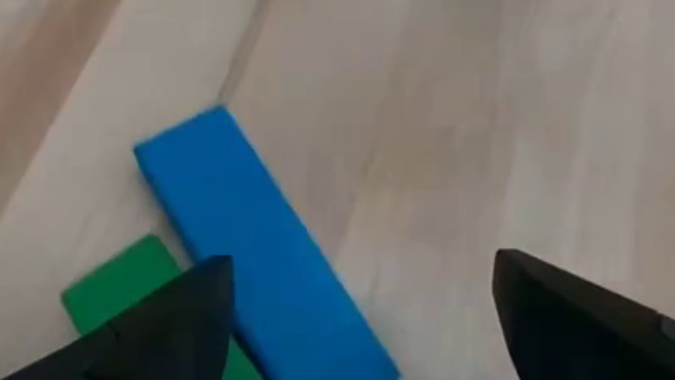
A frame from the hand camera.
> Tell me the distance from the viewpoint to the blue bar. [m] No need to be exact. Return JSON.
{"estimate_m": 0.13}
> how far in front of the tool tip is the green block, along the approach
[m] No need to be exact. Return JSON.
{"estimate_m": 0.02}
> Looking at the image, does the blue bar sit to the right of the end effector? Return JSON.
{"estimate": false}
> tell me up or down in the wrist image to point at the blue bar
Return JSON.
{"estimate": "down"}
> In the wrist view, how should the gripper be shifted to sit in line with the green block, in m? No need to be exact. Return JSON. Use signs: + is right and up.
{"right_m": -0.06, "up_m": -0.02}
